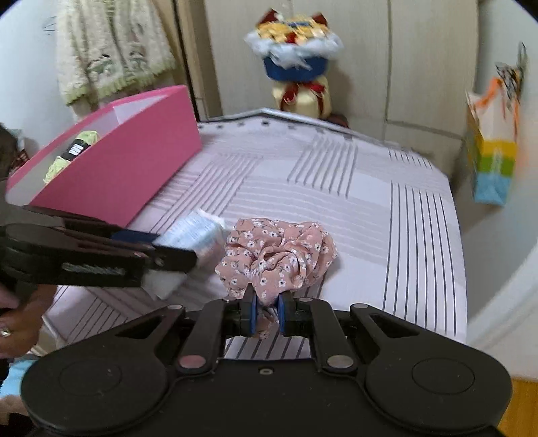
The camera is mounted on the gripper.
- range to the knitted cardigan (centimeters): 69
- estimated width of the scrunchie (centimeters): 7
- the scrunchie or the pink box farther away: pink box
